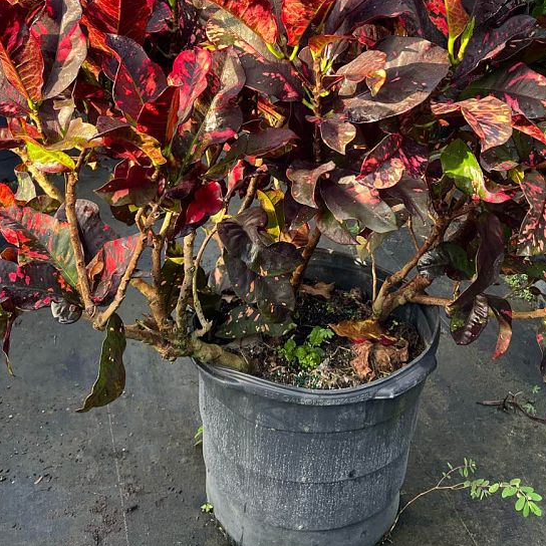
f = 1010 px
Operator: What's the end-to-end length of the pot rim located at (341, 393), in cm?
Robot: approximately 31 cm
